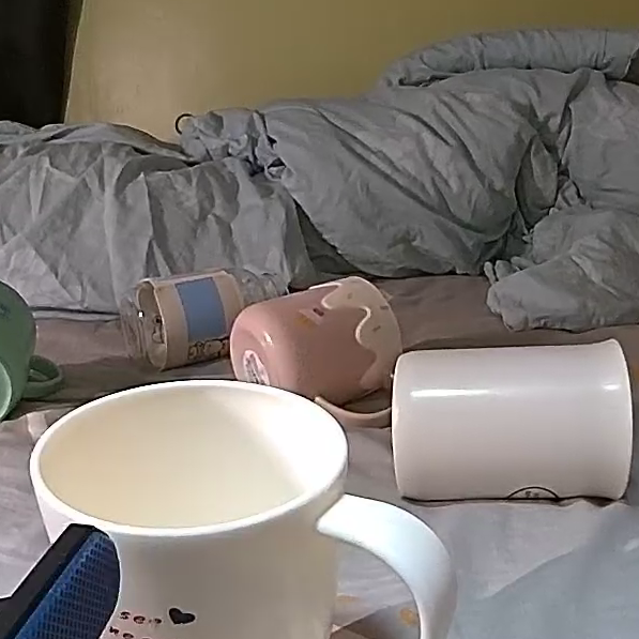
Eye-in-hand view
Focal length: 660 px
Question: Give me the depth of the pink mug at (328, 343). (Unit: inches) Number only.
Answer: 16.2

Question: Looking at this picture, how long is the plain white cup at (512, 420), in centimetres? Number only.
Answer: 11.0

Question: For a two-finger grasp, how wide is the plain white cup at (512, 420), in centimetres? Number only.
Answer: 7.2

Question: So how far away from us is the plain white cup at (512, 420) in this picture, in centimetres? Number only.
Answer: 29.5

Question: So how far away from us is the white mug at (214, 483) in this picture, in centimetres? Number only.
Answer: 18.4

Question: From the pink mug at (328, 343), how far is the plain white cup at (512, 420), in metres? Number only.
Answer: 0.153

